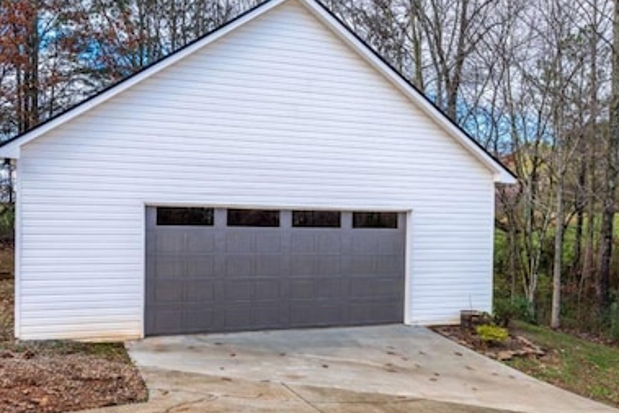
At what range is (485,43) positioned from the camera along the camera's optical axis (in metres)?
17.5

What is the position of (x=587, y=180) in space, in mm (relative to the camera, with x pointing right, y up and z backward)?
(7890, 742, -17187)

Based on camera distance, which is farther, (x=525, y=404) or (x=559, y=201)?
(x=559, y=201)

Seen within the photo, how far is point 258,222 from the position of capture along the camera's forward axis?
950 cm

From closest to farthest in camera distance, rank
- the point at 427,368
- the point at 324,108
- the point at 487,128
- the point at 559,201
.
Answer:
the point at 427,368 < the point at 324,108 < the point at 559,201 < the point at 487,128

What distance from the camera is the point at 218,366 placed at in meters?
7.25

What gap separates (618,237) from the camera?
62.8ft

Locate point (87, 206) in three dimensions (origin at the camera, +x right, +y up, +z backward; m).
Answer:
(-3.29, 0.00, -8.25)

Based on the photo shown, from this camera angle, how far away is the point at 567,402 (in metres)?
7.08

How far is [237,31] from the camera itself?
9.38 meters

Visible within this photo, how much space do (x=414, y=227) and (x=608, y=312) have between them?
7.39m

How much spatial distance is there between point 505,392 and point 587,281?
12385 millimetres

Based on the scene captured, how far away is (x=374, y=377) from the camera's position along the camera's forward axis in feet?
23.7

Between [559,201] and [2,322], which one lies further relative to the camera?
[559,201]

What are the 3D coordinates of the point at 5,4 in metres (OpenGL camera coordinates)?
(-8.75, 5.83, -15.93)

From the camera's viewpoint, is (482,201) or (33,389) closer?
(33,389)

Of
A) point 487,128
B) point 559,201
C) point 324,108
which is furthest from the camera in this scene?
point 487,128

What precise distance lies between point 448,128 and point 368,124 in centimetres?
158

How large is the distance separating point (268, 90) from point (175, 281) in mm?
3484

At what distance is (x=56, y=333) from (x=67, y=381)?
2.37 meters

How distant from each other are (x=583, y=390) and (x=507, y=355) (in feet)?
4.76

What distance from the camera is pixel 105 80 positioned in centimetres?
1810

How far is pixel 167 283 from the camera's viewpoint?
28.9ft
